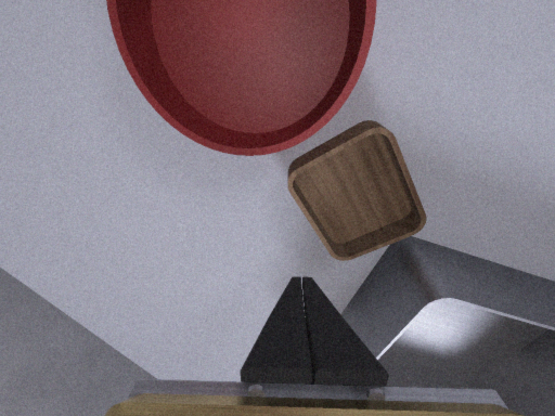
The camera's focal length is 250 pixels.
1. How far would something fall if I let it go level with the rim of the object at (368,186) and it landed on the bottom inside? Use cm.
1.5
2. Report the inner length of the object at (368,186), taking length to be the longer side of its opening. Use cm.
6.5
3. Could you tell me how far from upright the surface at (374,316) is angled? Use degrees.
0
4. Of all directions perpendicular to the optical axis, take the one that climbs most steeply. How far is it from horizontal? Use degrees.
30
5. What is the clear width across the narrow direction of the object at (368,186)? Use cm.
5.3
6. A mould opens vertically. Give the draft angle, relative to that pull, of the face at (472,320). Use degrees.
90
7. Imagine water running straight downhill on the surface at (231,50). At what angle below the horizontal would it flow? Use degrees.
0
